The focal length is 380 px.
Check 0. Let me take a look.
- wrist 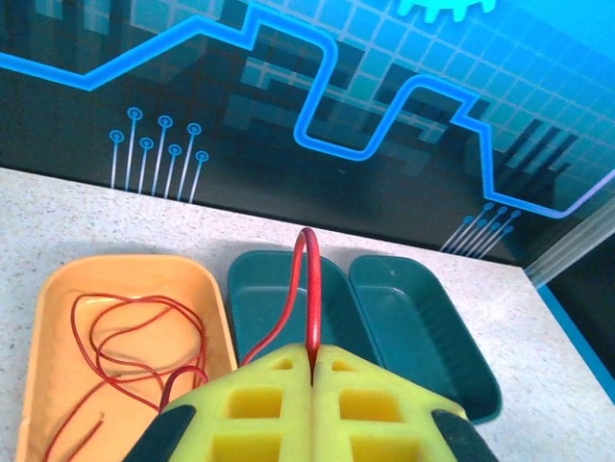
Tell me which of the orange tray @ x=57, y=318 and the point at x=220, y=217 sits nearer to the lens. The orange tray @ x=57, y=318
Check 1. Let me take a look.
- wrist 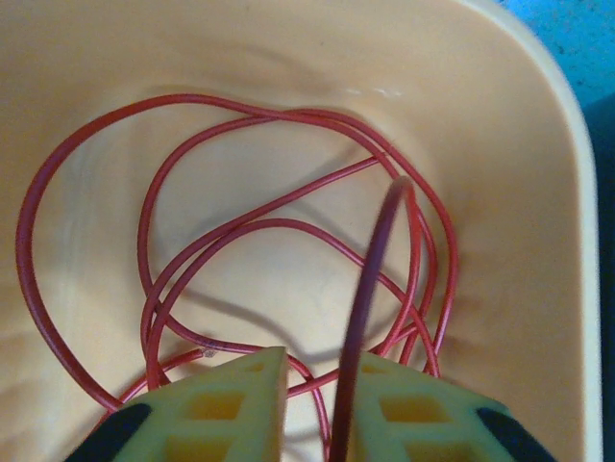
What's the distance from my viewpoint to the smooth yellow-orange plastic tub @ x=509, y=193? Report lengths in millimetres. 117 millimeters
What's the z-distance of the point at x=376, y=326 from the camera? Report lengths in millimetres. 145 millimeters
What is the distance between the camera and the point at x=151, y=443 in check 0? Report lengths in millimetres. 54 millimeters
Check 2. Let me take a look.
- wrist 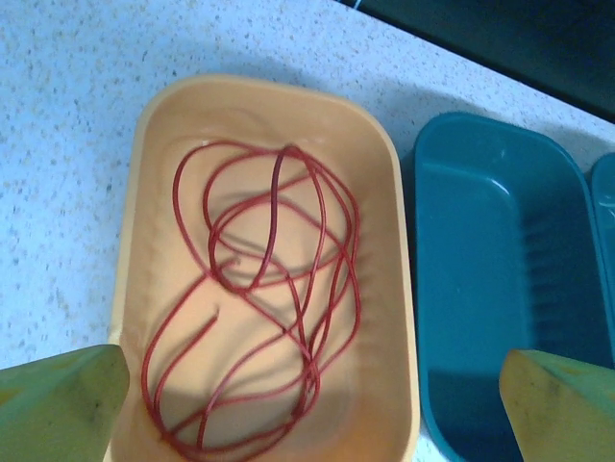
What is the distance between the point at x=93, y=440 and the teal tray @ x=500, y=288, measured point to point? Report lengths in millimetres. 325 millimeters
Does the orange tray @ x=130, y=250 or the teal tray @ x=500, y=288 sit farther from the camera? The teal tray
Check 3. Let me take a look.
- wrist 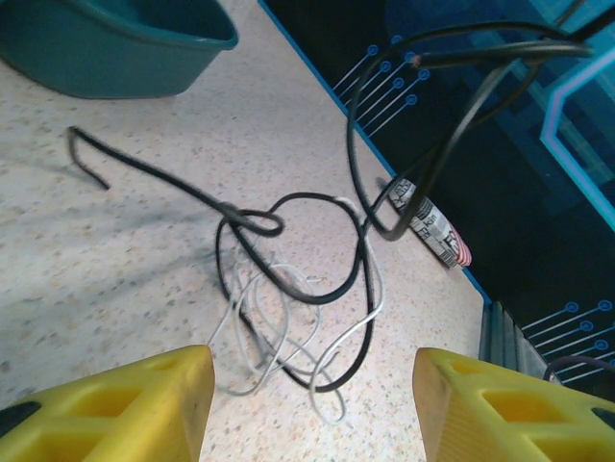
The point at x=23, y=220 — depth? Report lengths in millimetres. 161 millimeters
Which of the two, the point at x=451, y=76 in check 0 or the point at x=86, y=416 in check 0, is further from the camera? The point at x=451, y=76 in check 0
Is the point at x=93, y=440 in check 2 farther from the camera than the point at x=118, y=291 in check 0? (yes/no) No
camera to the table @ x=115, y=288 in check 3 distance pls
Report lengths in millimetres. 174 millimeters
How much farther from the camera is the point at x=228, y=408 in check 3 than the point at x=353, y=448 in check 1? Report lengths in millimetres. 115 millimeters
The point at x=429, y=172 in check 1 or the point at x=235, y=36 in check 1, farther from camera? The point at x=429, y=172 in check 1
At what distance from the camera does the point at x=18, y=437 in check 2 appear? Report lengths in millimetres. 62 millimeters
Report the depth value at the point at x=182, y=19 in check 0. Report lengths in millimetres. 405 millimeters
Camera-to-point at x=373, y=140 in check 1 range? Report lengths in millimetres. 144 millimeters
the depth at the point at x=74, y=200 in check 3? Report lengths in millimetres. 184 millimeters
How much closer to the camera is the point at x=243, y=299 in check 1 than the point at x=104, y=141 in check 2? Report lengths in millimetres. 125 millimeters
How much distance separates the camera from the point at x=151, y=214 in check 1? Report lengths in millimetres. 131 millimeters
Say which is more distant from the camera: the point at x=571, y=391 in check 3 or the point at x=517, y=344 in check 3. The point at x=517, y=344 in check 3
